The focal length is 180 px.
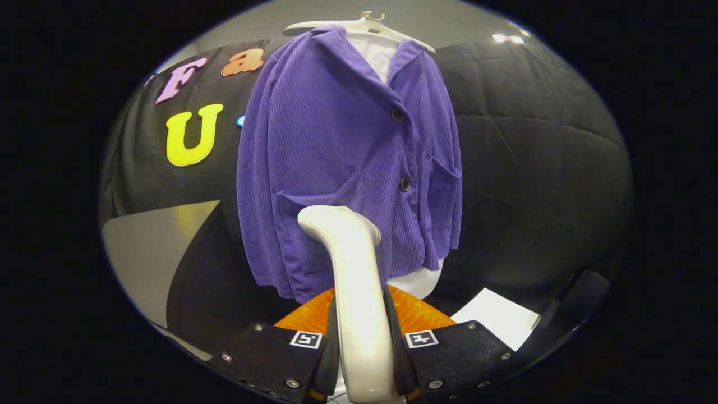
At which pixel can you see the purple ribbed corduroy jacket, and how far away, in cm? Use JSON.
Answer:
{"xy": [336, 151], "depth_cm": 22.9}

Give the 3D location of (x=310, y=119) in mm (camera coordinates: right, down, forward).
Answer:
(-70, -133, 205)

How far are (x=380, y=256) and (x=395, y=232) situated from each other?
0.155 ft

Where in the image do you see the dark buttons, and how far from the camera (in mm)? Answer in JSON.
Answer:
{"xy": [397, 114], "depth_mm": 235}

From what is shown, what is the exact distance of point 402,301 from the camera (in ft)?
0.362

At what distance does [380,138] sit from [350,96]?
85 millimetres

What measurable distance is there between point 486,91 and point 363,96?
0.699 meters

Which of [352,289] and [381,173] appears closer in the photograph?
[352,289]

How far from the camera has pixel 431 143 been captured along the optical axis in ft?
0.901

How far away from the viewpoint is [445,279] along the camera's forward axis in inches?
32.39

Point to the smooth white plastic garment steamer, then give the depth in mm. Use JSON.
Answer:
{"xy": [353, 280], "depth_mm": 115}

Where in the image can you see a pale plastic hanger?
[364,23]

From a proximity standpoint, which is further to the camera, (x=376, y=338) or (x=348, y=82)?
(x=348, y=82)

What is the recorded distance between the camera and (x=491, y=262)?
621 millimetres

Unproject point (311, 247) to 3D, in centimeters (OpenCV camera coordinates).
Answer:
(-7.1, 5.9, 23.5)

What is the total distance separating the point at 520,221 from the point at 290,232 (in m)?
0.739

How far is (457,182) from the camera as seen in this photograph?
11.17 inches

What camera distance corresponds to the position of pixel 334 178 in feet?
0.772

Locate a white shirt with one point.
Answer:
(374,53)

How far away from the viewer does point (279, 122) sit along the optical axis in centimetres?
19.1

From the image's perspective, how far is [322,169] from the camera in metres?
0.226

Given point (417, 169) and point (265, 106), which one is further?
point (417, 169)
